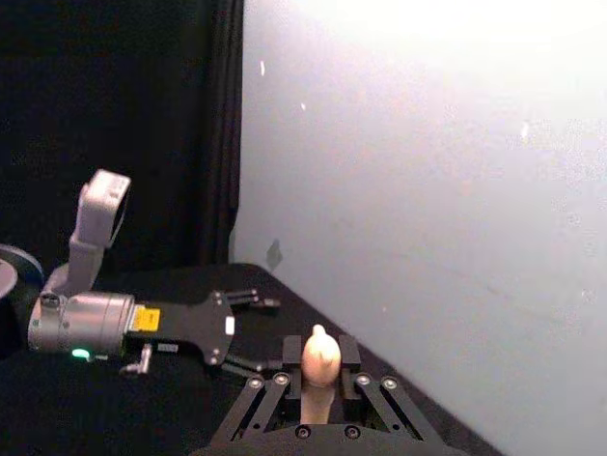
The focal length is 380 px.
closer one (the stirring spoon at column 320, row 360, point column 536, row 444): the stirring spoon at column 320, row 360
distance between point column 295, row 133 and the stirring spoon at column 320, row 360: 66.2 centimeters
lens-to-point column 73, row 208 distance: 84.1 centimeters
relative depth point column 217, row 215 wrt point column 359, row 402: 84.7 centimeters
d(point column 73, row 208, point column 217, row 215): 32.4 centimeters
sensor-to-point column 141, row 294 distance: 69.9 centimeters
depth reading for point column 295, row 133: 76.1 centimeters
